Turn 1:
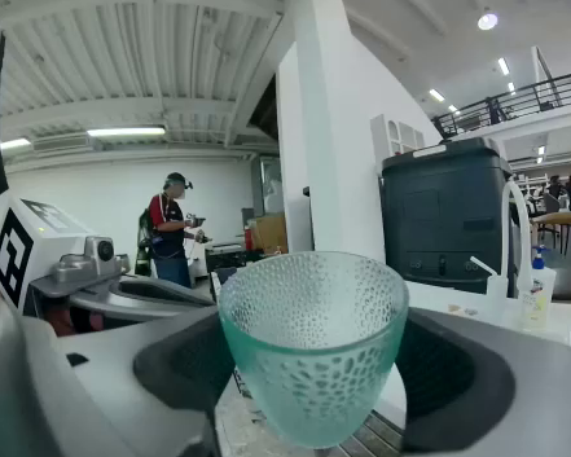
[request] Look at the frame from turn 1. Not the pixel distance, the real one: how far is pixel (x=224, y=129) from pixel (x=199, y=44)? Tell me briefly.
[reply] The actual distance between pixel (x=224, y=129) and pixel (x=199, y=44) is close to 6.1 feet.
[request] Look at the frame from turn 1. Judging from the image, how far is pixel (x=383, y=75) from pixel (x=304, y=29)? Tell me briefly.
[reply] A straight line from pixel (x=383, y=75) to pixel (x=304, y=29) would be 7.3 feet long.
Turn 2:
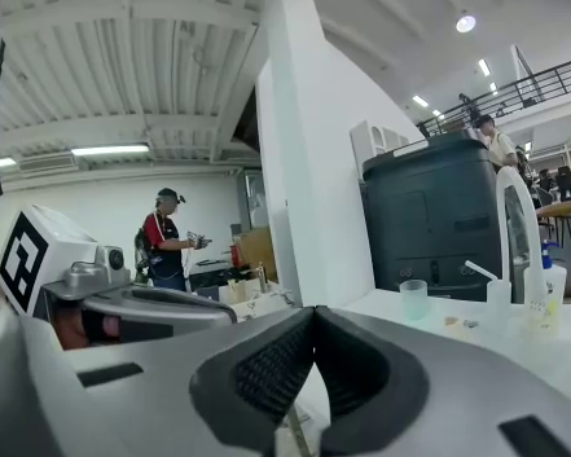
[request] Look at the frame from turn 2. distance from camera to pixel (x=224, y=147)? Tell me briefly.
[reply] Pixel (x=224, y=147) appears at a camera distance of 10.3 feet.
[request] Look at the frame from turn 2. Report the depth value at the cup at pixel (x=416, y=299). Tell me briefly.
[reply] The distance from the camera to the cup at pixel (x=416, y=299) is 1.5 feet.
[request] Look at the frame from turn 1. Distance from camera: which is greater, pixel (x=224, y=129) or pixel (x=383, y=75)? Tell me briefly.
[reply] Measured from the camera, the farther of pixel (x=224, y=129) and pixel (x=383, y=75) is pixel (x=224, y=129).
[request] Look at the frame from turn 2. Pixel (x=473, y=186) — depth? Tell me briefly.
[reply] The distance from the camera to pixel (x=473, y=186) is 1.5 feet.
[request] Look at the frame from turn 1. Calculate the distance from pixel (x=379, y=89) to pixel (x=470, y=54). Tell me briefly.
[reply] From pixel (x=379, y=89) to pixel (x=470, y=54) it is 13.6 feet.
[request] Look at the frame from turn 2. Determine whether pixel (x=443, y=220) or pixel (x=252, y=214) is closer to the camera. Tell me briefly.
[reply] Of the two, pixel (x=443, y=220) and pixel (x=252, y=214), the one nearest the camera is pixel (x=443, y=220).
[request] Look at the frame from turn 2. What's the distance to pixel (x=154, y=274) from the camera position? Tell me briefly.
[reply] The depth of pixel (x=154, y=274) is 5.1 feet.
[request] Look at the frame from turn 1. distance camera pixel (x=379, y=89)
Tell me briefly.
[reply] In camera coordinates, pixel (x=379, y=89) has a depth of 6.6 feet.
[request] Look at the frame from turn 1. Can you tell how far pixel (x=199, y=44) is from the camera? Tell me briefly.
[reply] The depth of pixel (x=199, y=44) is 4.8 feet.
